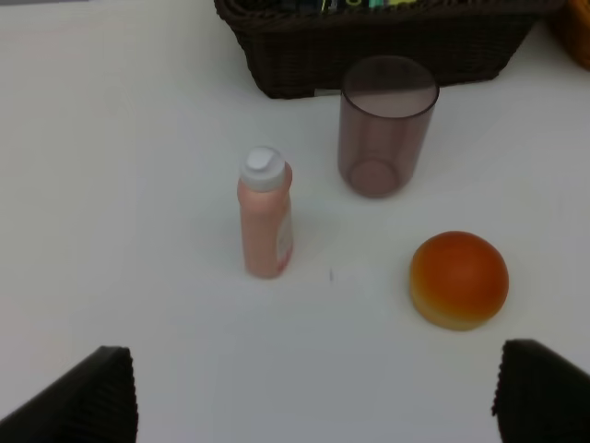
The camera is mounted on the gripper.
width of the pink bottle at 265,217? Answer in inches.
1.4 inches.
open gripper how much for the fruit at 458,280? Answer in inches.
2.6 inches.
